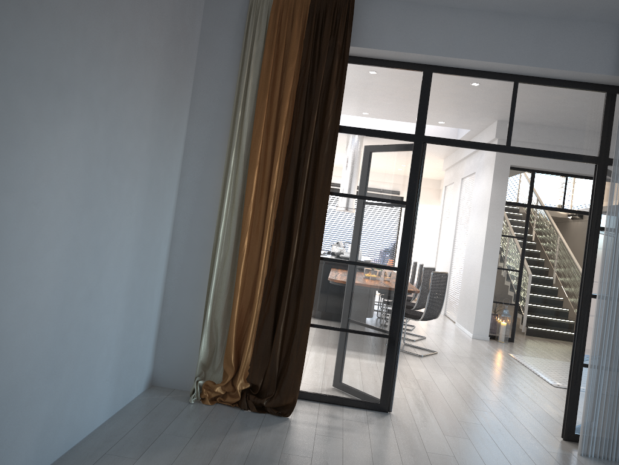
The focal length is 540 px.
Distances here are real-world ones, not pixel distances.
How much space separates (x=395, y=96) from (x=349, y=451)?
8.46 ft

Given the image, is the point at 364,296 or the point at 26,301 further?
the point at 364,296

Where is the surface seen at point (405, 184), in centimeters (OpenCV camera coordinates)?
(74, -26, 416)

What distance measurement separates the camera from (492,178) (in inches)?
325

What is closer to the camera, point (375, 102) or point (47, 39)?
point (47, 39)

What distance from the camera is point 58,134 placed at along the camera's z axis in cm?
232

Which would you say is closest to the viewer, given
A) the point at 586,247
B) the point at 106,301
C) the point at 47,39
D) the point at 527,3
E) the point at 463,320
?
the point at 47,39

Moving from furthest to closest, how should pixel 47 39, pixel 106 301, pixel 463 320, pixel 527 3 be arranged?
pixel 463 320, pixel 527 3, pixel 106 301, pixel 47 39

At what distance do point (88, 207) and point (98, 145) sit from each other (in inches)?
12.6

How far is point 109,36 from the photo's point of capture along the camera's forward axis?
8.73ft

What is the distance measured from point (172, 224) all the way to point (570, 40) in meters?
3.22

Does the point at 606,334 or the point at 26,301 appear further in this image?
the point at 606,334

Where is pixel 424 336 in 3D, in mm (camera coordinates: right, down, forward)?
(1642, 1687, 7642)

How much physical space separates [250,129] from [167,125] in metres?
0.63

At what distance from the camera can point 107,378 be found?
320cm

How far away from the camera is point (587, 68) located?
388cm

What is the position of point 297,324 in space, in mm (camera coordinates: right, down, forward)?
(-87, 742, 3767)

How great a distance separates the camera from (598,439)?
375cm

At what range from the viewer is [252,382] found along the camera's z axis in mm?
3803

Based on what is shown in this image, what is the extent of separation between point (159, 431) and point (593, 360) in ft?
9.72

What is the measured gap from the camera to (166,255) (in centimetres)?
397

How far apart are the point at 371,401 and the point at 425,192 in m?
13.0

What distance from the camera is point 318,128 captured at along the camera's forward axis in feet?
12.8
